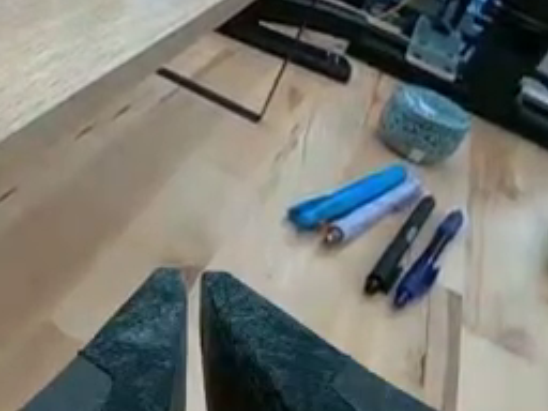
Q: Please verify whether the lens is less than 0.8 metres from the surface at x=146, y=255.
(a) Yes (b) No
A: a
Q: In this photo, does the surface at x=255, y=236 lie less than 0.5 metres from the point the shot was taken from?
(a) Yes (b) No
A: a
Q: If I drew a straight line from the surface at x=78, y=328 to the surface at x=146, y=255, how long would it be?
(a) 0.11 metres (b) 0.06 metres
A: b
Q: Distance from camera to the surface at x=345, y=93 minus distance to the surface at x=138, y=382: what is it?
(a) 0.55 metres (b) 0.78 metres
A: a
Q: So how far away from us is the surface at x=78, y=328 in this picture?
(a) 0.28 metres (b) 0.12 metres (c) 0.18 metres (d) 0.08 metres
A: a
